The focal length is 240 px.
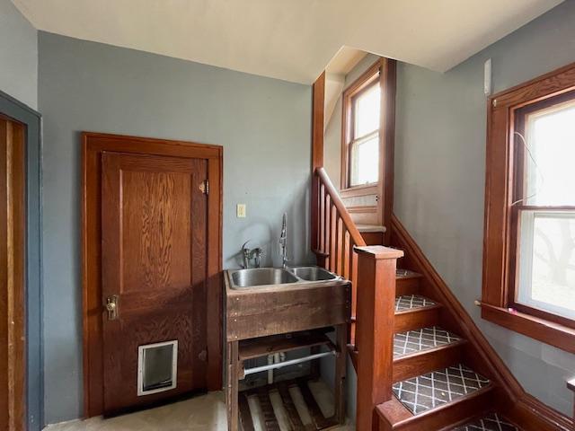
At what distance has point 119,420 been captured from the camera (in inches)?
63.5

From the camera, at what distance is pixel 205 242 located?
73.5 inches

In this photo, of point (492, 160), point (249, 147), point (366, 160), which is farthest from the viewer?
point (366, 160)

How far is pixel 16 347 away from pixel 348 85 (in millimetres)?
3899

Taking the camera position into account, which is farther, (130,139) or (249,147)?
(249,147)

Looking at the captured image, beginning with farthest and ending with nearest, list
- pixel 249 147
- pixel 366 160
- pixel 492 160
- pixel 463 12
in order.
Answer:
pixel 366 160 > pixel 249 147 > pixel 492 160 > pixel 463 12

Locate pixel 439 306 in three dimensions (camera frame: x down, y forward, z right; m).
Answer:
(0.72, 1.87, 1.19)

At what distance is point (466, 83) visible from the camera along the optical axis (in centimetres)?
175

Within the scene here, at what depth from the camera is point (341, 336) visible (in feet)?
5.41

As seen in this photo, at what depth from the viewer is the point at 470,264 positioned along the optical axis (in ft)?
5.66

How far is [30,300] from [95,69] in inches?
60.5

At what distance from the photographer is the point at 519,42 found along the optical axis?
1431 mm

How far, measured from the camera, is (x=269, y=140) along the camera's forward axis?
6.73ft

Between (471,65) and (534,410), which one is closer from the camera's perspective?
(534,410)

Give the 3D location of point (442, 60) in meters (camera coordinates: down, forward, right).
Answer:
(-1.16, 1.78, 1.16)

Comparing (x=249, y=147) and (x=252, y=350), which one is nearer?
(x=252, y=350)

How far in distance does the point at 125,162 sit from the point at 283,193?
1194 mm

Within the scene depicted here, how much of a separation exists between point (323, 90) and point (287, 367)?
250 cm

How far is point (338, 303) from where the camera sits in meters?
1.61

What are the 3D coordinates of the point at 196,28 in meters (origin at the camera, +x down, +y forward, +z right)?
(-1.19, 1.51, -0.58)

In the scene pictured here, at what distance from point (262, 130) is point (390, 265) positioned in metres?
1.46

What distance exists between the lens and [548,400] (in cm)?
128

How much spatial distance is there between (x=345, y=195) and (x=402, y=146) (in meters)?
1.03
